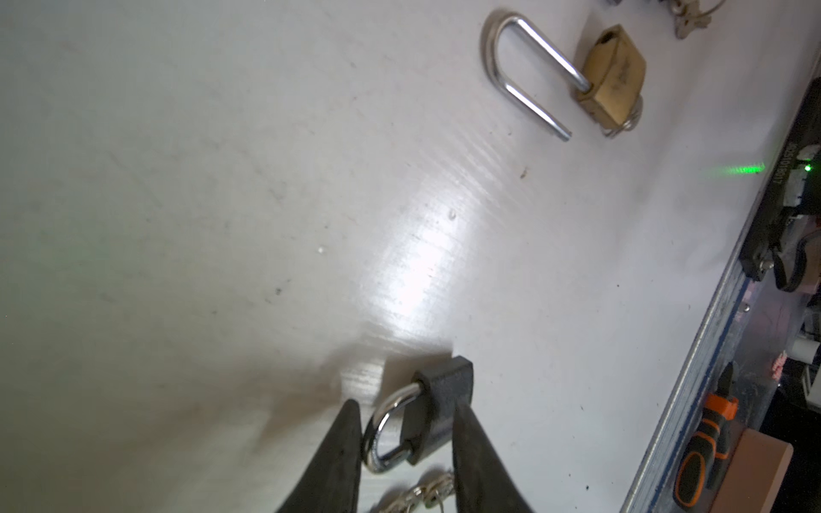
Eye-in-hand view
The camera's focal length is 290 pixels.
The lateral correction needed for the padlock located at <440, 389> is to the right.
Counting only the direction the gripper points, the padlock located at <440, 389> is ahead of the jaw tips by 0.5 inches.
